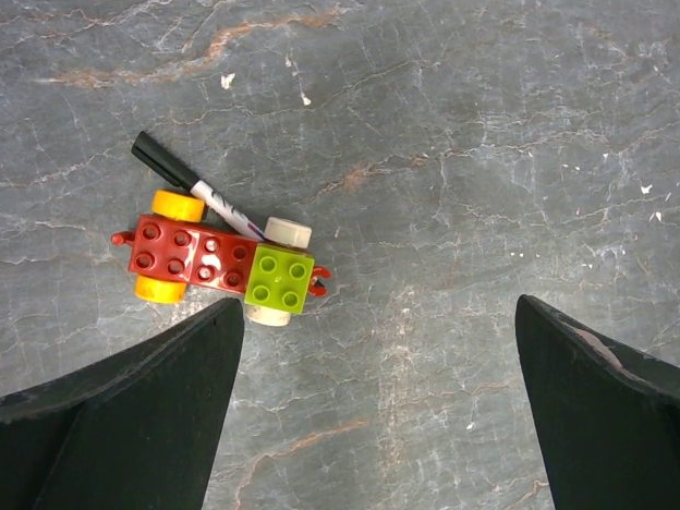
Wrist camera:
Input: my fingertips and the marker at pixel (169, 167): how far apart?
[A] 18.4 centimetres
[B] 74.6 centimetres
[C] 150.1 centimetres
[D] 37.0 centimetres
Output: [A]
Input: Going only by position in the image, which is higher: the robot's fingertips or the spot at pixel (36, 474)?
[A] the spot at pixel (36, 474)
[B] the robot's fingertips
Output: [B]
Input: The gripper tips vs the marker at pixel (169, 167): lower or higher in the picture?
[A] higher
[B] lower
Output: [B]
